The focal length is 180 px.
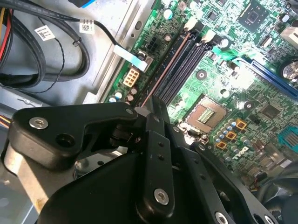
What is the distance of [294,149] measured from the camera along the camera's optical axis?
22.5 centimetres

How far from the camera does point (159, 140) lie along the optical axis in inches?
3.70

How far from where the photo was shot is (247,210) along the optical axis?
0.257ft

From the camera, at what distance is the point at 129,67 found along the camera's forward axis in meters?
0.20

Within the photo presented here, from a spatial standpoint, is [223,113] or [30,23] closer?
[30,23]

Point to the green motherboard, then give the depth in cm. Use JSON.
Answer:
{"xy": [260, 93], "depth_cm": 21.8}

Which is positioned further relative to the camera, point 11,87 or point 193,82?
point 193,82

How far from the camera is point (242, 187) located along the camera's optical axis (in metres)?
0.09

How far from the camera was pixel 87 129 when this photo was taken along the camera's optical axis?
3.37 inches

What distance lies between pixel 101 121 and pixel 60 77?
0.481ft

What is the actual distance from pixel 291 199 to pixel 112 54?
248mm

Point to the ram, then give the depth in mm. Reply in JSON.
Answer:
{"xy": [165, 70], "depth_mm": 167}

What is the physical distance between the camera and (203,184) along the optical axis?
0.249 ft

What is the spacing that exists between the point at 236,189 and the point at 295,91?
0.18 metres

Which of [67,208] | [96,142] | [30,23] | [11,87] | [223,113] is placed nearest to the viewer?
[67,208]

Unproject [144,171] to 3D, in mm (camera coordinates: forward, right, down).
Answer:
(71, -2, 23)

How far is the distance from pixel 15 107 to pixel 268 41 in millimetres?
260

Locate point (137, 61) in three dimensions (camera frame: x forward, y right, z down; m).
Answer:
(0.178, -0.011, -0.048)

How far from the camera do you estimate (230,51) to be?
19.4cm
